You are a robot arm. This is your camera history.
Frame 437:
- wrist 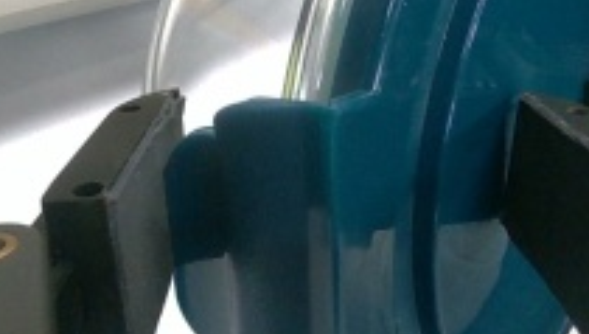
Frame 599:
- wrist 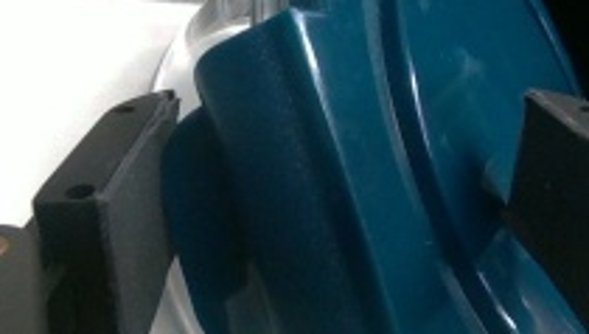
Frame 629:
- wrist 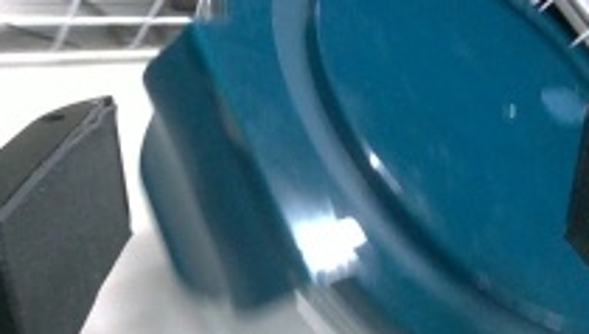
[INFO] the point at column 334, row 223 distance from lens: 9.7 cm
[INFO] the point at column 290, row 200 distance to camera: 9.5 cm
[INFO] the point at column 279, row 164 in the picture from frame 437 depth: 8.4 cm
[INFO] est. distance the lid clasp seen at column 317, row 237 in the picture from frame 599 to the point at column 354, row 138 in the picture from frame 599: 1.3 cm
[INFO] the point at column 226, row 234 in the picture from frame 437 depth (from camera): 9.5 cm
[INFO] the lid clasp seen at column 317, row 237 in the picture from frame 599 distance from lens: 7.4 cm
